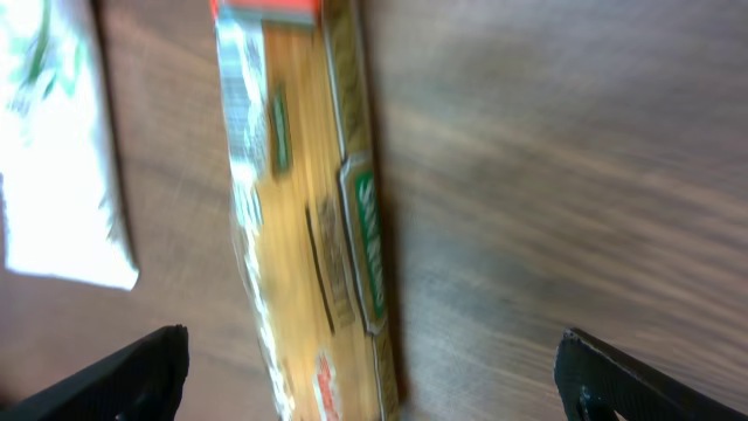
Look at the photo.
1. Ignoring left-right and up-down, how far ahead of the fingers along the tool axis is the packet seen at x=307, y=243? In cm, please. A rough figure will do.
I'd say 5 centimeters.
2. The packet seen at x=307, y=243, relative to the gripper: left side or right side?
Left, I think.
